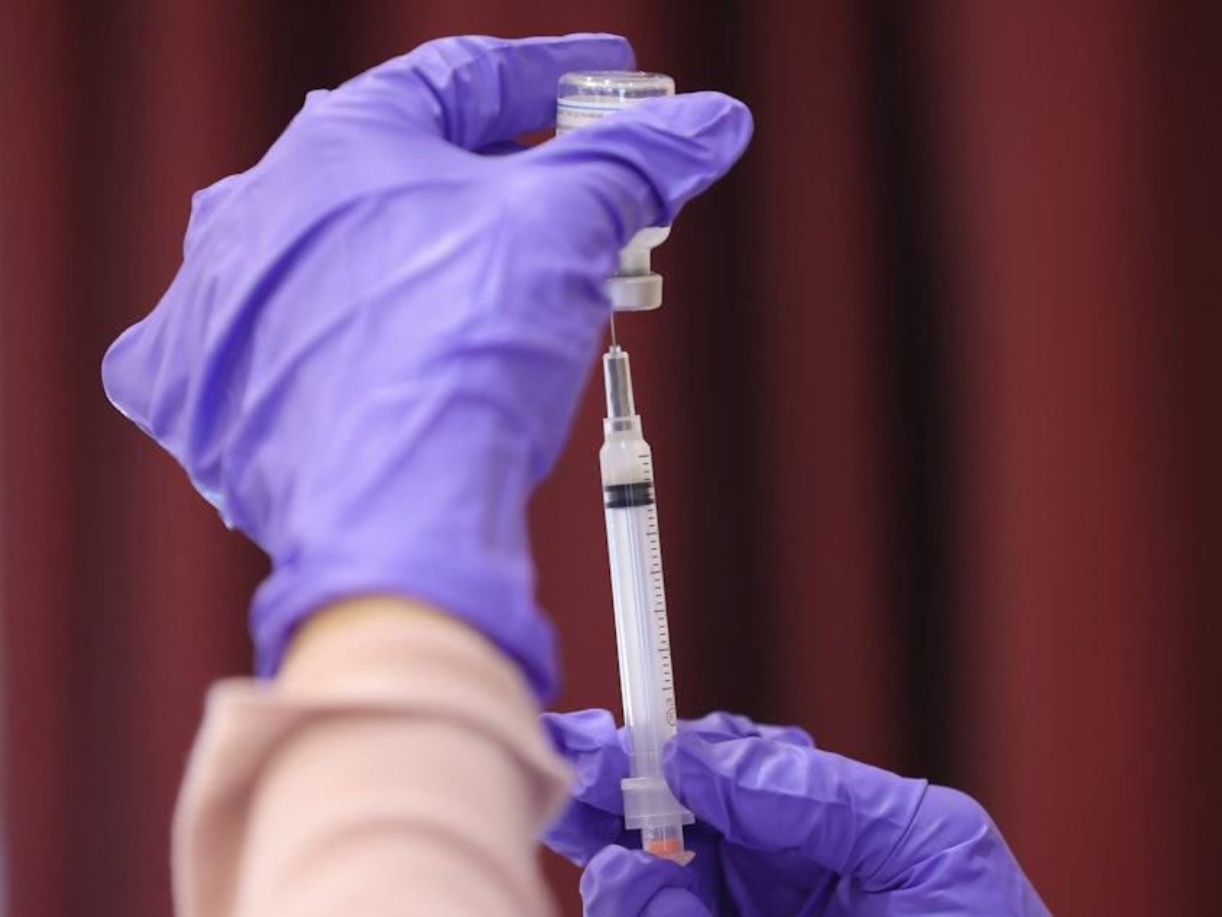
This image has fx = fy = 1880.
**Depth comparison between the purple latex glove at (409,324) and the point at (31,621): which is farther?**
The farther one is the point at (31,621).

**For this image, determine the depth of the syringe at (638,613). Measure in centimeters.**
It's about 39.1 cm away.

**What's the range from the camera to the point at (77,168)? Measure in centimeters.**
About 51.1 cm.

